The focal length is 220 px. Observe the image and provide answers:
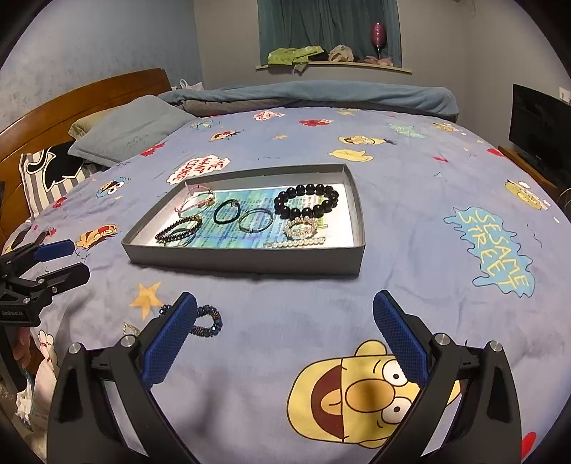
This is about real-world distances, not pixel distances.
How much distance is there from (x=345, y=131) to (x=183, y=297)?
669 millimetres

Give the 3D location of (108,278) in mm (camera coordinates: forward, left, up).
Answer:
(231, 243, -63)

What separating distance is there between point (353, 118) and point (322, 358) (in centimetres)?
87.6

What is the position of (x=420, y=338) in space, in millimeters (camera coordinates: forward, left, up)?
(66, -54, -41)

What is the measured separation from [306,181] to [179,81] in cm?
215.3

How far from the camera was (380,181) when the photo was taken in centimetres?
33.7

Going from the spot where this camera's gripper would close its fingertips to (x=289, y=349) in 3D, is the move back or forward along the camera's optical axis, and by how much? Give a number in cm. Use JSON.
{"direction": "forward", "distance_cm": 2.2}

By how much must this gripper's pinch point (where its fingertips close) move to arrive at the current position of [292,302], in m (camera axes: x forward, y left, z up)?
(0.053, -0.007, -0.022)

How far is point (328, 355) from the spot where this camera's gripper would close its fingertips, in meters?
0.064

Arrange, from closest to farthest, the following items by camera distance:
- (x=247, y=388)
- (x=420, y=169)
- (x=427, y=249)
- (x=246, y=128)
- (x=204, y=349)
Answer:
(x=247, y=388)
(x=204, y=349)
(x=427, y=249)
(x=420, y=169)
(x=246, y=128)

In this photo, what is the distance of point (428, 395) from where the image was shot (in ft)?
0.129

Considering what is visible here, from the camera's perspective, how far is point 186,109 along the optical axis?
3.755 ft

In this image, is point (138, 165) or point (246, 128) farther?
point (246, 128)

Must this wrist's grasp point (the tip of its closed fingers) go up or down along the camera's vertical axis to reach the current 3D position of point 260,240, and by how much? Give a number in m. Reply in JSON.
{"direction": "up", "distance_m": 0.029}

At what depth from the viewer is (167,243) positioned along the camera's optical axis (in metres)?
0.277

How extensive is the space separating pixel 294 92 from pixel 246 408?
1.277 m

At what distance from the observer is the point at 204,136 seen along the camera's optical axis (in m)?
0.774

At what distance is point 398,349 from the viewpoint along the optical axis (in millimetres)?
77

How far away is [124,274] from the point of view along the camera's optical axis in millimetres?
237

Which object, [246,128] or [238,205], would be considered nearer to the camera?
[238,205]

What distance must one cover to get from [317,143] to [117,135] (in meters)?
0.895

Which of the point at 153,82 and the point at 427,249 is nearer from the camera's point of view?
the point at 427,249

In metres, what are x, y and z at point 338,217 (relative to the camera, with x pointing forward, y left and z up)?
(0.267, -0.069, 0.020)

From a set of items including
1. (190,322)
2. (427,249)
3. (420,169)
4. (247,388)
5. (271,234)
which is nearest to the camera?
(190,322)

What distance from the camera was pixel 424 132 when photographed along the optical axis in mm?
585

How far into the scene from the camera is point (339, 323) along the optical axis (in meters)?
0.159

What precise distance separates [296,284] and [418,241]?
0.149 m
